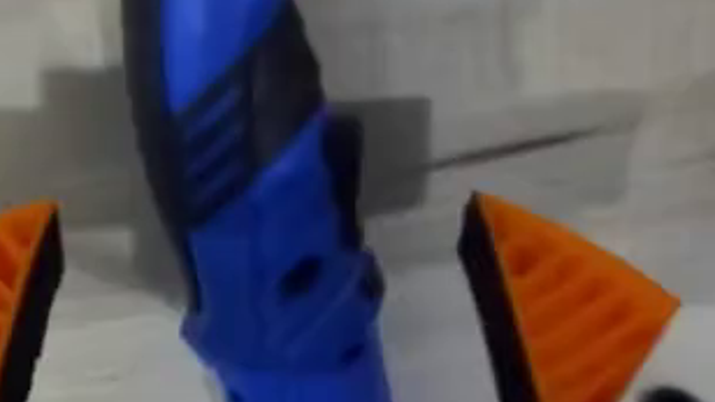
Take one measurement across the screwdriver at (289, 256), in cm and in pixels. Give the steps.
Physical size ≈ 4.7 cm
Edges: (186, 281), (362, 240)
Size in the image = √((362 − 186)² + (281 − 240)²) = 181 px
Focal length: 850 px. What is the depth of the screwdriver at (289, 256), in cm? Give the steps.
Depth = focal length × physical size ÷ size in the image = 850 × 4.7 ÷ 181 = 22.1 cm
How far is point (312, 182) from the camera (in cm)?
20.7
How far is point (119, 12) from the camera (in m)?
0.22
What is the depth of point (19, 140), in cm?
23.4
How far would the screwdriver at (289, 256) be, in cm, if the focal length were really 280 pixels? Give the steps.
Depth = focal length × physical size ÷ size in the image = 280 × 4.7 ÷ 181 = 7.3 cm
